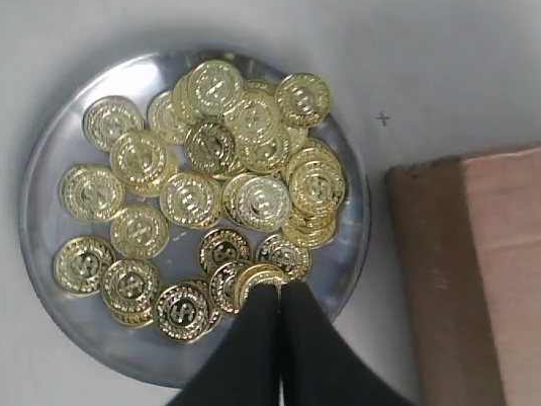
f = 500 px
Distance of point (314,100) from the lens? [inches] Tell me briefly. Answer: The camera is separated from point (314,100) by 12 in.
Distance of point (403,30) from the lens? [inches] Tell me briefly. Answer: The camera is separated from point (403,30) by 12 in.
Distance of point (102,16) from the lens? [inches] Tell me briefly. Answer: The camera is separated from point (102,16) by 12 in.
Distance of point (328,329) from the lens? [inches] Tell me briefly. Answer: The camera is separated from point (328,329) by 4 in.
Distance of point (266,24) from the lens? [inches] Tell me briefly. Answer: The camera is separated from point (266,24) by 12 in.
Distance of point (434,33) from the lens? [inches] Tell me briefly. Answer: The camera is separated from point (434,33) by 12 in.
is point (497,356) closer than 20 in to the camera Answer: yes
